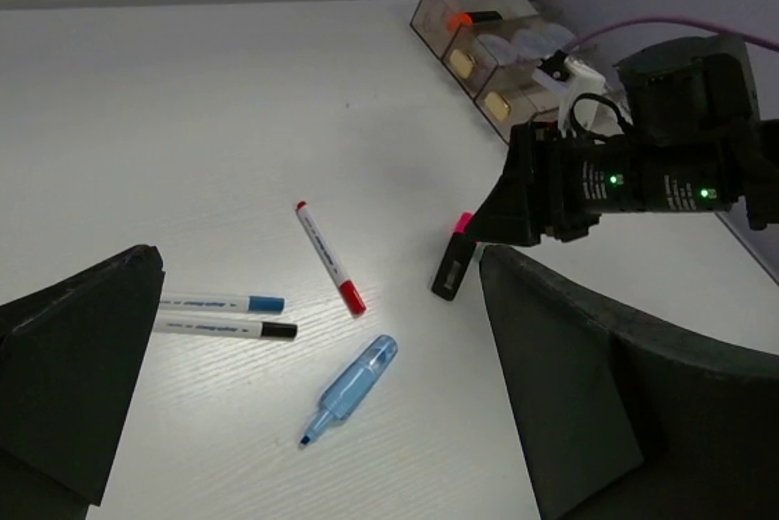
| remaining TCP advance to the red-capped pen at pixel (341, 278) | 171 millimeters |
